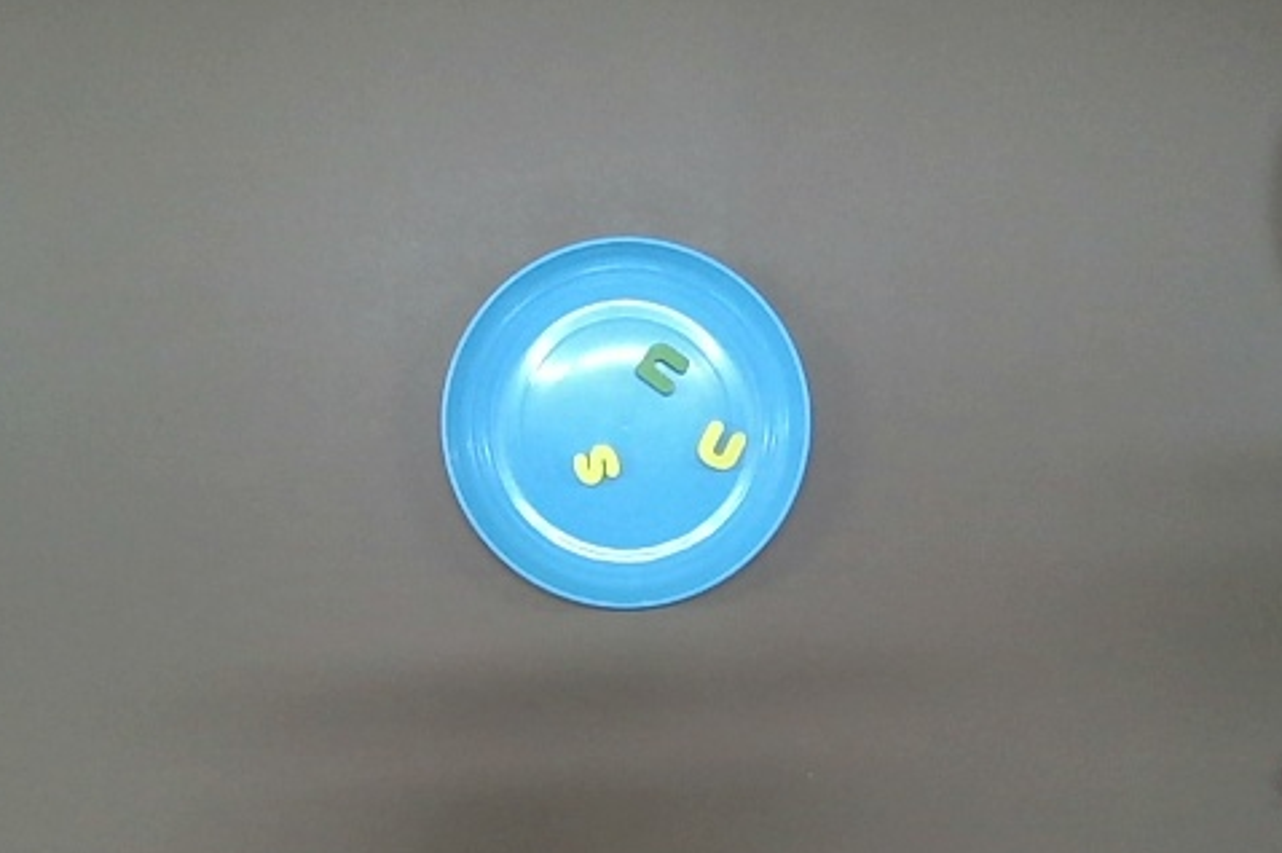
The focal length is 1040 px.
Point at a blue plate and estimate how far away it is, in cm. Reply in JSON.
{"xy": [626, 392], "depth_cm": 57.3}
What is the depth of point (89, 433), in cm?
57.6
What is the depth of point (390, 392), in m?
0.576
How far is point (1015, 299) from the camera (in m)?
0.575
